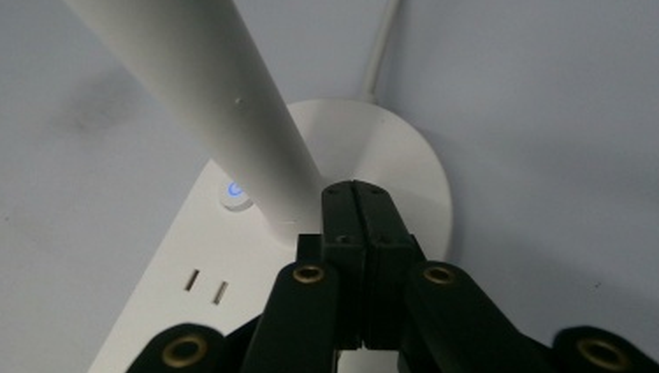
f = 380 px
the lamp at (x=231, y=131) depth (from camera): 7.5 centimeters
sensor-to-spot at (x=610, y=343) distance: 5.7 centimeters
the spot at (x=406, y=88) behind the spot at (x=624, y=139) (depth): 3.5 centimeters
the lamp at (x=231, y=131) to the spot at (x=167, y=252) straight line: 8.4 centimeters
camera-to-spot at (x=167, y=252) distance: 14.0 centimeters
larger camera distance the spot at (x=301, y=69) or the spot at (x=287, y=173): the spot at (x=301, y=69)
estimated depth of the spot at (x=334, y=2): 22.2 centimeters
